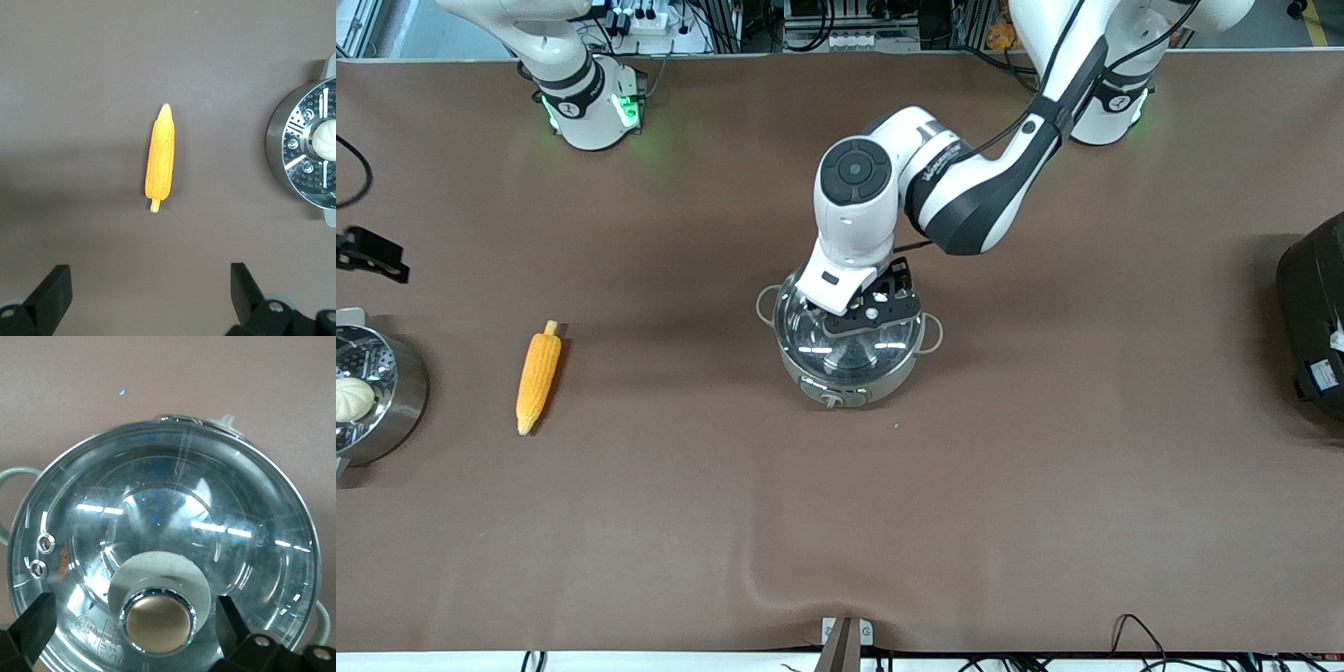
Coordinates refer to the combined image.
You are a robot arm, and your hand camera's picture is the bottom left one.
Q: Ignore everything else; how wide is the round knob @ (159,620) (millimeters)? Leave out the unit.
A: 36
